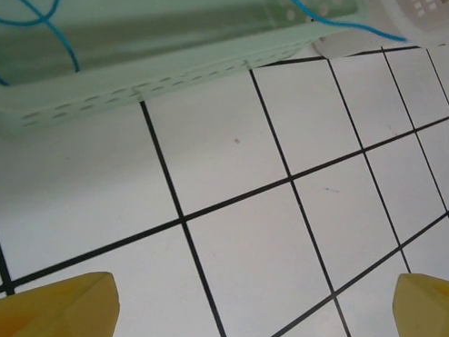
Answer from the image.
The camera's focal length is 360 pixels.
[request] How much approach distance remains between the fingertips and the teal basket seen at (148, 36)? Roughly is fine.
[reply] Approx. 0.20 m
[request] Left or right: which way must the jaws travel to line up with the teal basket seen at (148, 36)?
[reply] Left
